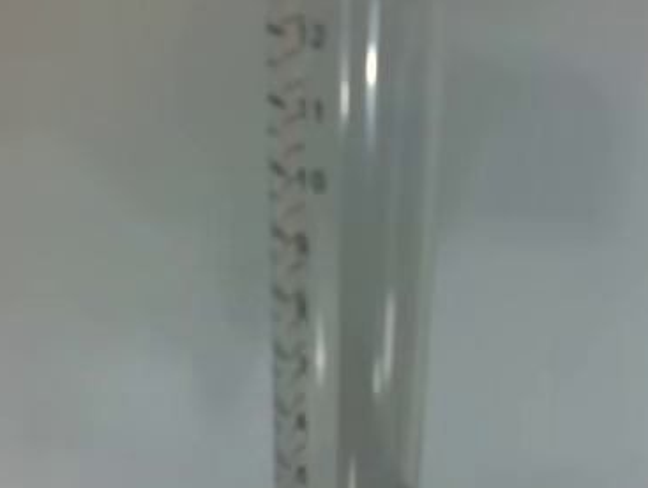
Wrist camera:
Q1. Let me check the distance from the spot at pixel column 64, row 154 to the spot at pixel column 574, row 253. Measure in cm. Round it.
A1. 9 centimetres

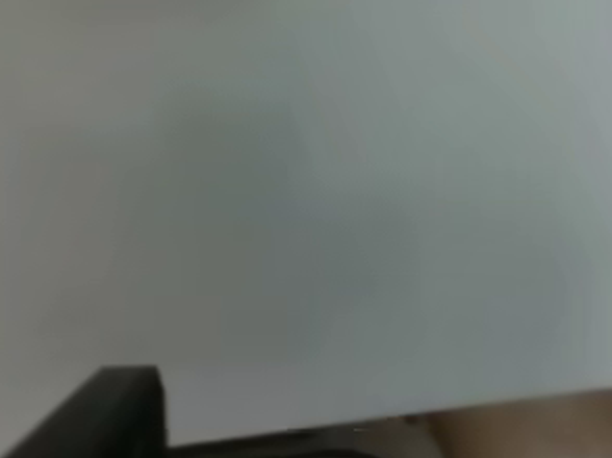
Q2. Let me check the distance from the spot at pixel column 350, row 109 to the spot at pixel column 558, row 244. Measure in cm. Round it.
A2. 6 centimetres

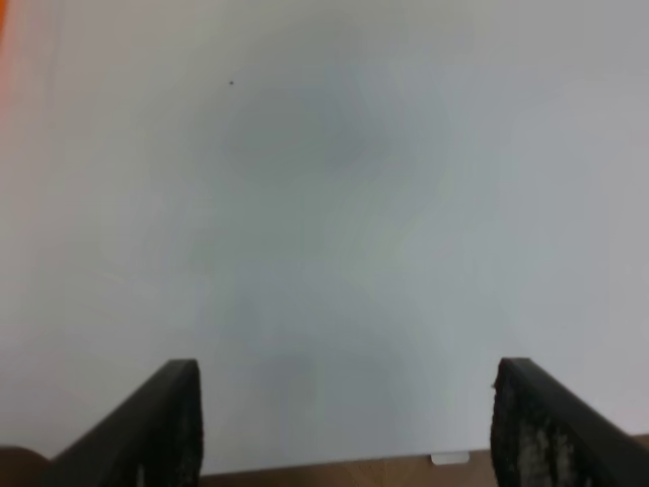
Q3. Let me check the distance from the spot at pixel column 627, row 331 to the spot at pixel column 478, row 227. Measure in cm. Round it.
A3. 10 centimetres

